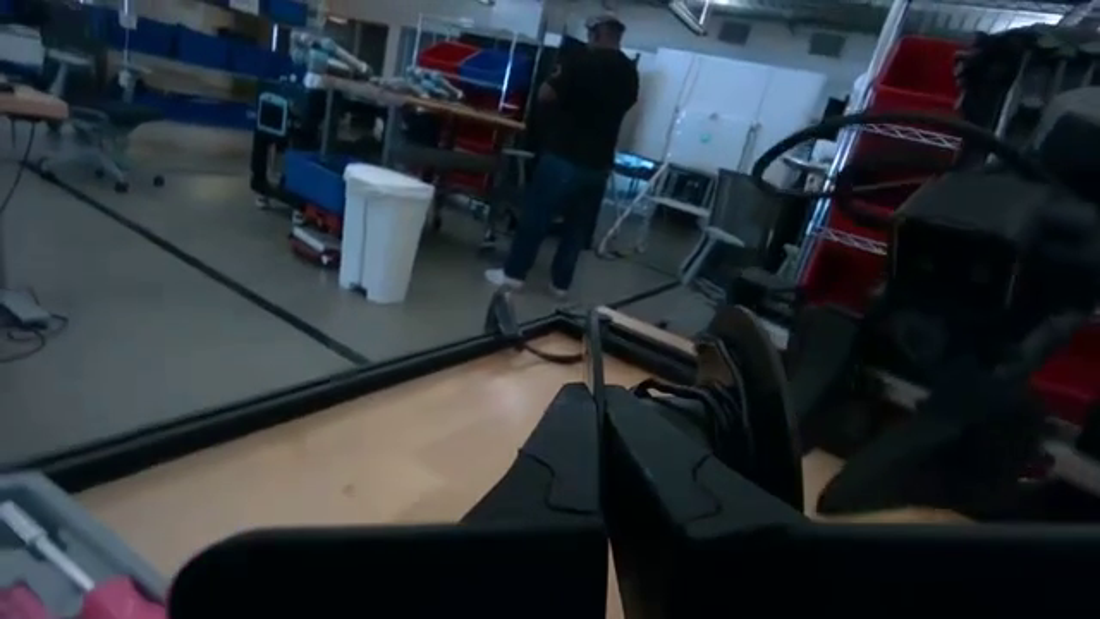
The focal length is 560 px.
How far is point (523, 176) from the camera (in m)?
3.839
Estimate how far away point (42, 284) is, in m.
2.140
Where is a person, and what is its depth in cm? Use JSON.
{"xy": [576, 155], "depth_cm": 325.8}
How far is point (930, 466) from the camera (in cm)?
20.3
